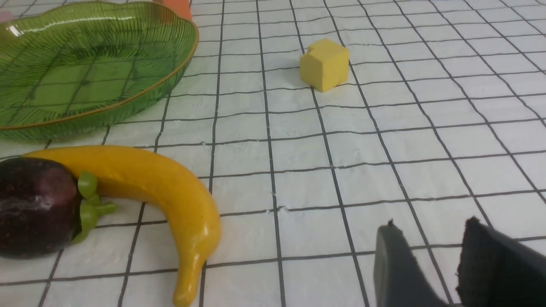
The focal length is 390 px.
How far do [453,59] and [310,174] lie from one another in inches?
9.38

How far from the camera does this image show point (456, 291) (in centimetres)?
22.9

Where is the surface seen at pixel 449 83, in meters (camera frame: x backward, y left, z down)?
(-0.392, -0.170, -0.078)

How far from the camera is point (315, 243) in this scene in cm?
25.7

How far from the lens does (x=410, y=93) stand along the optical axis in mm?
384

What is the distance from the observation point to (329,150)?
32.4cm

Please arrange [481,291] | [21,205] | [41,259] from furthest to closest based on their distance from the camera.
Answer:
[41,259]
[21,205]
[481,291]

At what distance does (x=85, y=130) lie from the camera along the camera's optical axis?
1.102 ft

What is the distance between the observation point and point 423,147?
1.064 feet

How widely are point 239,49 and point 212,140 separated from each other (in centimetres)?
16.9

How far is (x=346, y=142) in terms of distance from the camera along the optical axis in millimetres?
332

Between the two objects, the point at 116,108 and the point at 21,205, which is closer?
the point at 21,205

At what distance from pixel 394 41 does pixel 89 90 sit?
1.140 ft

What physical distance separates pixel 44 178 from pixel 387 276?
0.225 meters

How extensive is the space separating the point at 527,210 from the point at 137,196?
0.899 ft

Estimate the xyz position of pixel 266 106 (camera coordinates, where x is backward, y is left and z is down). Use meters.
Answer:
(-0.374, 0.014, -0.052)

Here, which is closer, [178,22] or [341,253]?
[341,253]

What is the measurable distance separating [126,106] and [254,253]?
178 millimetres

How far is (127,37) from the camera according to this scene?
48.1 centimetres

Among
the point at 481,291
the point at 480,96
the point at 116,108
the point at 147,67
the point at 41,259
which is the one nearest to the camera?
the point at 481,291

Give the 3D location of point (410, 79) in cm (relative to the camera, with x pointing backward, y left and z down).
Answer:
(-40.2, -13.4, -8.5)

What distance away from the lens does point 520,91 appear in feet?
1.237

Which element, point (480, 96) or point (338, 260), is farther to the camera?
point (480, 96)
